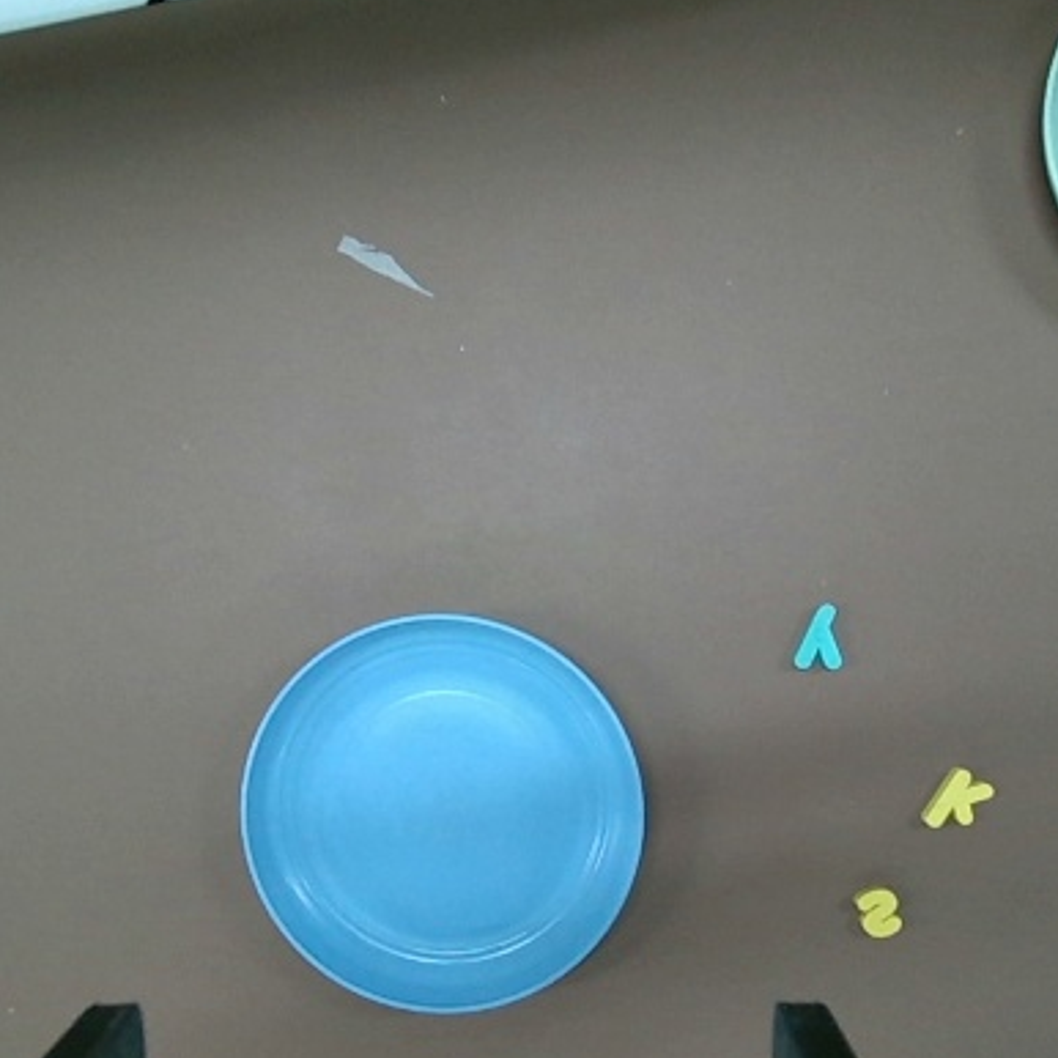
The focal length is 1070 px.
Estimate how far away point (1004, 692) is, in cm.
53.4
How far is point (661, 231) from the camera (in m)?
0.530
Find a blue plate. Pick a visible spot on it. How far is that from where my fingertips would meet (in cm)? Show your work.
Where the fingertips would meet: pixel (462, 1027), depth ≈ 16.4 cm
Blue plate: pixel (445, 785), depth ≈ 53.8 cm
Ahead = object depth − fingertip depth = 53.8 − 16.4 = 37.4 cm
Right of the fingertips ≈ -3.2 cm
Down from the fingertips ≈ 1.8 cm
Total distance = √(ahead² + right² + down²) = √(37.4² + (-3.2)² + 1.8²) = 37.6 cm
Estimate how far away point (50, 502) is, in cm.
54.3
